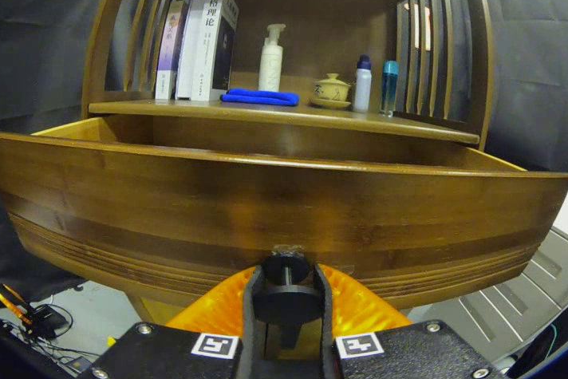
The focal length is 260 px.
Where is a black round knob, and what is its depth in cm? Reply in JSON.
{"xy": [286, 297], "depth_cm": 10.8}
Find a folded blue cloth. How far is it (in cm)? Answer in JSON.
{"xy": [258, 96], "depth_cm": 47.1}
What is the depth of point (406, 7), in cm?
50.8
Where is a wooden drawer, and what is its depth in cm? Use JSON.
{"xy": [281, 206], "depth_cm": 13.4}
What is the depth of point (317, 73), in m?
0.61
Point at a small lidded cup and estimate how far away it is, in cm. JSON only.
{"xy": [331, 90], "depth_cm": 50.2}
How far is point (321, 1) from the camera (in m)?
0.55
